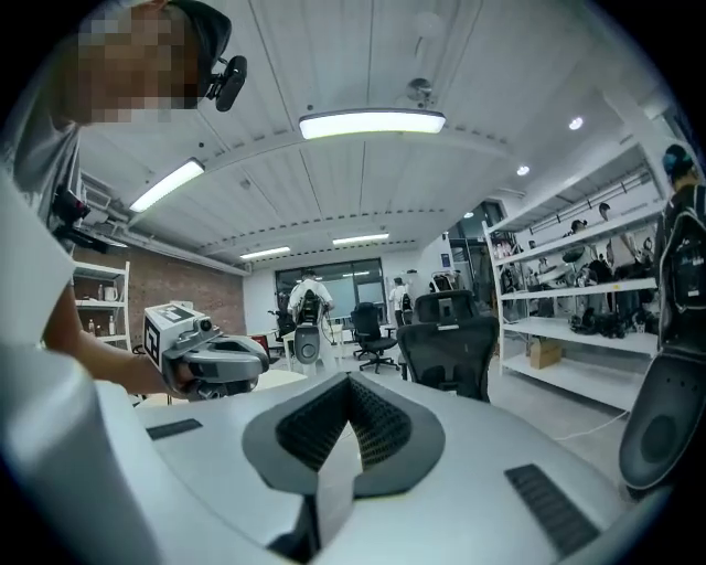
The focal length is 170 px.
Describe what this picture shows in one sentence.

A fisheye view of a bright workshop or office with people, office chairs and white shelving, with a gripper in the foreground.

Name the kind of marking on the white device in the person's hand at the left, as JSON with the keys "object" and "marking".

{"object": "white handheld device", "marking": "black-and-white square marker pattern"}

Find the depth of the black chair @ (x=447, y=341). Report lengths in metres.

0.77 m

Point (x=378, y=257) closer than point (x=356, y=220)?

no

Quick check: how far is the black chair @ (x=447, y=341) from point (x=243, y=174) (metres)?

2.75 m

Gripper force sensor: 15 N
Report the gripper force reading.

15 N

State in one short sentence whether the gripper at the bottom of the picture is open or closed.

The gripper's jaws look closed, with their tips meeting.

